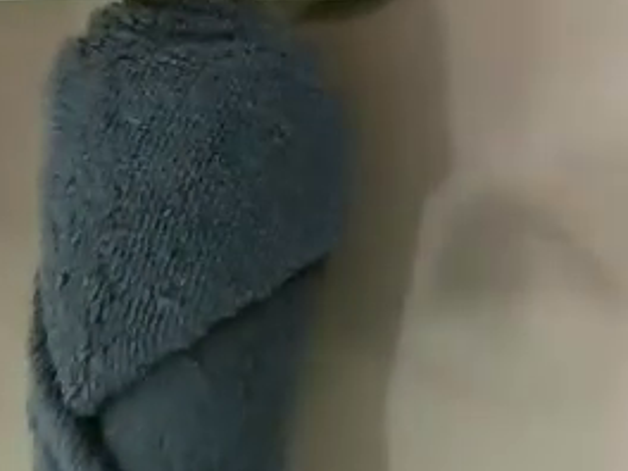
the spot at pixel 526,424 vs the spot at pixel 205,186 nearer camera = spot at pixel 205,186
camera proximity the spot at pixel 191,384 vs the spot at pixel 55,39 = spot at pixel 191,384
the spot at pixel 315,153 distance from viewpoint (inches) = 7.5
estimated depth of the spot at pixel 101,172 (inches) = 7.3
